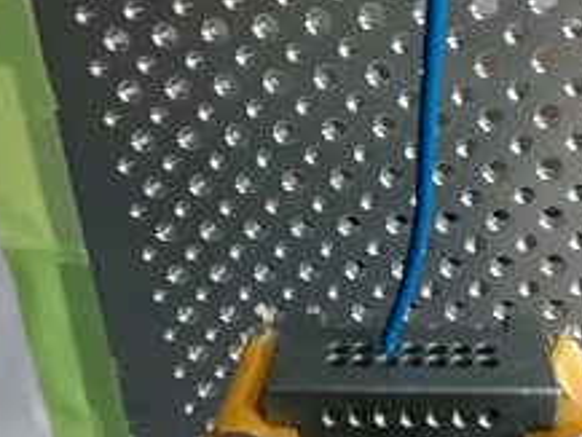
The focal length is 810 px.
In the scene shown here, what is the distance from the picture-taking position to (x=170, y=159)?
13.35 inches

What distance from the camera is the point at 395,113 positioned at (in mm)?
300

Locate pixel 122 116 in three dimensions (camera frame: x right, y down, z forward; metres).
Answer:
(-0.066, -0.040, 0.336)

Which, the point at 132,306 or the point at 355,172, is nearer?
the point at 355,172

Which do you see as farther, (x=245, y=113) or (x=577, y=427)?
(x=245, y=113)

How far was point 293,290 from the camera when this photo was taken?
0.347m

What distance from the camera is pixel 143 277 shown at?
0.365 metres

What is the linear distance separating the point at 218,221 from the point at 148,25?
81 mm

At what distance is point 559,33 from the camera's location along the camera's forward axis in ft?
0.889

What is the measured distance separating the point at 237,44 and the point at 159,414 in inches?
7.30

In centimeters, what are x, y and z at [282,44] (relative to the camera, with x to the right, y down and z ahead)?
(-0.3, -6.4, 30.3)

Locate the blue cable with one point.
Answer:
(427, 119)

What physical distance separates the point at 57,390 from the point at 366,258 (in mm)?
175

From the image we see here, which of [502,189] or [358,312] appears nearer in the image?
[502,189]

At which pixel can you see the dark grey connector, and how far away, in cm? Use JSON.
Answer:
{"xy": [414, 376], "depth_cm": 11.1}

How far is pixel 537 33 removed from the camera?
0.896ft

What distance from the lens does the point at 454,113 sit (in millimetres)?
293

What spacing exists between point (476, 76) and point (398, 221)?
0.068 meters

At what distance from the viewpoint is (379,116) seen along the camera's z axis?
303 millimetres
